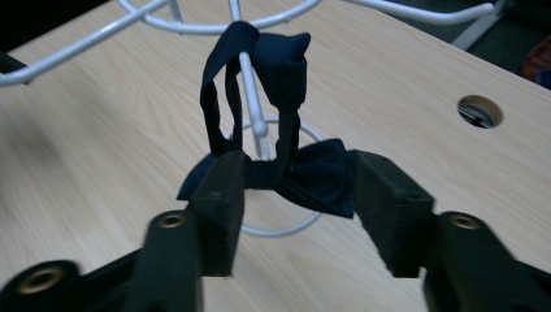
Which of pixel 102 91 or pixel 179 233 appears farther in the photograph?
pixel 102 91

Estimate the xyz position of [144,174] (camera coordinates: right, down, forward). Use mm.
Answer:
(-142, 21, 308)

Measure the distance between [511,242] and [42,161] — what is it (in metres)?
0.497

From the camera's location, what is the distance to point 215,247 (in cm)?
7.3

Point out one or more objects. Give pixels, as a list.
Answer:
- dark navy bow tie [306, 176]

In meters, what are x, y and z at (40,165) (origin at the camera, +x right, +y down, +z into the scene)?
(-0.269, 0.012, 0.321)

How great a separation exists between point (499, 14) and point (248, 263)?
174.1 centimetres

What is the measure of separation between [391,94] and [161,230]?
0.345 meters

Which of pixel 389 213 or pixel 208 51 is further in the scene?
pixel 208 51

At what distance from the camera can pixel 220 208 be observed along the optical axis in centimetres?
7.0

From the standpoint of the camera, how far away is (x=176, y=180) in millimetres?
304

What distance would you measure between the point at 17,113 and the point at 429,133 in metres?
0.510

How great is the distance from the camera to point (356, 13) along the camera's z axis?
1.404ft

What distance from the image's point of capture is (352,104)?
0.344 metres

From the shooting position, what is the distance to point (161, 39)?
1.375 ft

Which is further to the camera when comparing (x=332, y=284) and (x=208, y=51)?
(x=208, y=51)

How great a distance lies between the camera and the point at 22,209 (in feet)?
0.970

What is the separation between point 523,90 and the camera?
344mm
